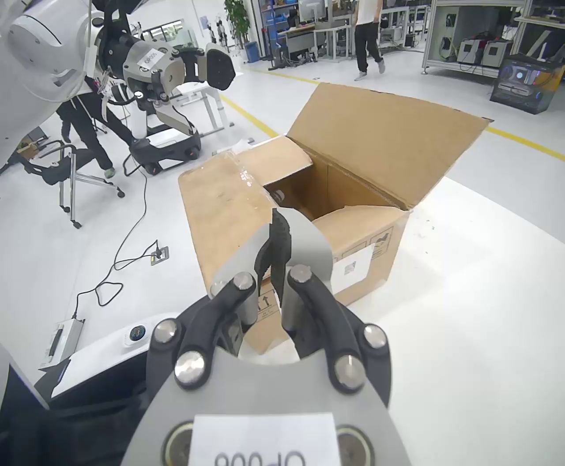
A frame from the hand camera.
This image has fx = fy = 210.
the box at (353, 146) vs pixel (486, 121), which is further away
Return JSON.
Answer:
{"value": "box at (353, 146)"}
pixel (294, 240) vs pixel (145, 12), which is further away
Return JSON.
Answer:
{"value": "pixel (145, 12)"}
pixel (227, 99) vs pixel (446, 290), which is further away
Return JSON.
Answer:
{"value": "pixel (227, 99)"}
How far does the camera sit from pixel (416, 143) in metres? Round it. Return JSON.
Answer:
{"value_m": 0.25}
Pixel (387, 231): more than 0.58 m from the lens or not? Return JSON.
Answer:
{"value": false}
